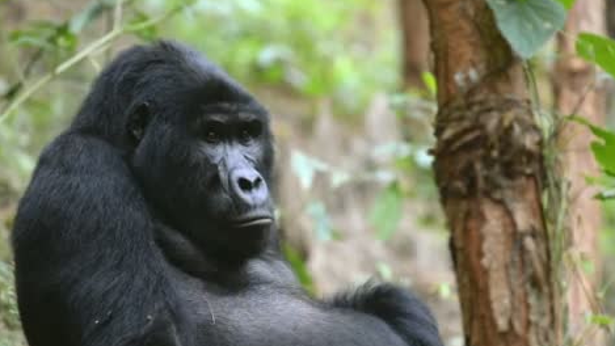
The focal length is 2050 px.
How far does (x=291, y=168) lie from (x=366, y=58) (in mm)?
10110

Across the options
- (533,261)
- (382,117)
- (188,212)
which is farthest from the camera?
(382,117)

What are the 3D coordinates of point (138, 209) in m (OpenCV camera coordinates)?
(-0.51, 0.11, 6.14)

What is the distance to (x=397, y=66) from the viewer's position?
23.9 m

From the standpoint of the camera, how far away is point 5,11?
1695 centimetres

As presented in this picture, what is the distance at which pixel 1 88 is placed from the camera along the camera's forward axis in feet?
46.3

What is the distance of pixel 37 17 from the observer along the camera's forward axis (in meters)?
17.3

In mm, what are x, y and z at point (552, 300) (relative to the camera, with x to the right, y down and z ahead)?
(656, 342, 5486)

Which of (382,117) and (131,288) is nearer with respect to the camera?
(131,288)

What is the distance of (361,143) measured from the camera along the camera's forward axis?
1808 centimetres

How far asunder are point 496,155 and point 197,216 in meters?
1.43

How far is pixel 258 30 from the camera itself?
2047 centimetres

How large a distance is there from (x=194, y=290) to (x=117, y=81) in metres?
0.87

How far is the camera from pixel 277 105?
728 inches

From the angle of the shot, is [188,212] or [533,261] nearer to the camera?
[533,261]

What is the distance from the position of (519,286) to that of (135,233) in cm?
121

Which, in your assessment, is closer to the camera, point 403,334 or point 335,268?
point 403,334

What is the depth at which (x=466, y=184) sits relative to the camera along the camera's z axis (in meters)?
5.60

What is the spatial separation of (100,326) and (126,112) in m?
1.29

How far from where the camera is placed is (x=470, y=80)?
5622mm

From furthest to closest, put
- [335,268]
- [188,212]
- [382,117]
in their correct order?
[382,117] > [335,268] > [188,212]

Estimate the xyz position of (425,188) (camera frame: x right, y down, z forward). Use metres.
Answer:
(0.97, 0.12, 16.82)

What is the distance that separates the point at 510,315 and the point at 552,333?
0.12 meters
